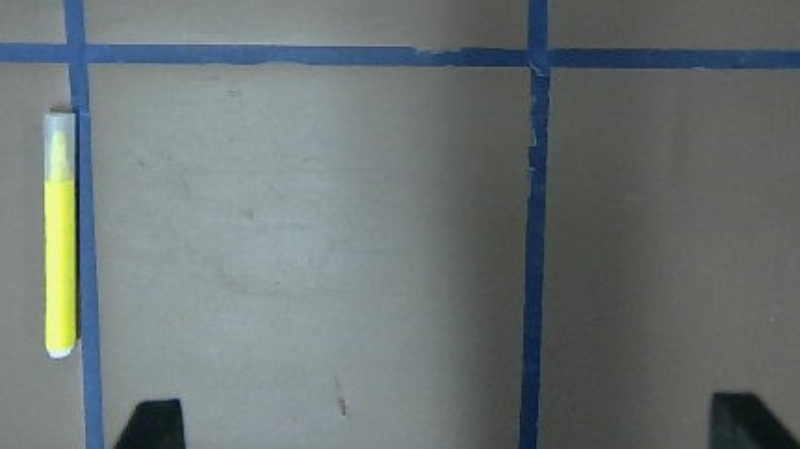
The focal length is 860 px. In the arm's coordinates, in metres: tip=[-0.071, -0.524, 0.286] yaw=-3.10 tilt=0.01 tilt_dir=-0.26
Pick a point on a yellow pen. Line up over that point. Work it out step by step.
Yellow pen: at (58, 123)
Spot straight below the gripper: (410, 154)
Gap right in the picture ≈ -0.183 m
Gap up in the picture ≈ 0.022 m
Picture right, in the arm's axes = (cos(yaw), sin(yaw)) = (cos(-3.10), sin(-3.10)) = (-0.999, -0.042)
Picture up, in the arm's axes = (-sin(yaw), cos(yaw)) = (0.042, -0.999)
Move = gap right * picture right + gap up * picture up = -0.183 * (-0.999, -0.042) + 0.022 * (0.042, -0.999) = (0.184, -0.014) m
New position = tip + move = (-0.071, -0.524) + (0.184, -0.014) = (0.113, -0.538) m
Distance to move = sqrt(0.184^2 + (-0.014)^2) = 0.185 m
Lined up before the move (within 0.02 m)? 0.185 >= 0.02, so no
